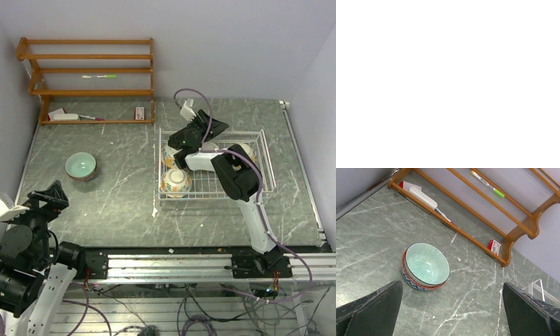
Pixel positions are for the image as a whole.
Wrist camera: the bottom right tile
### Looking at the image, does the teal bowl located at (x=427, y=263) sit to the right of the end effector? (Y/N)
N

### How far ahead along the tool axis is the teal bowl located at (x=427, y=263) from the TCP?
8.5 inches

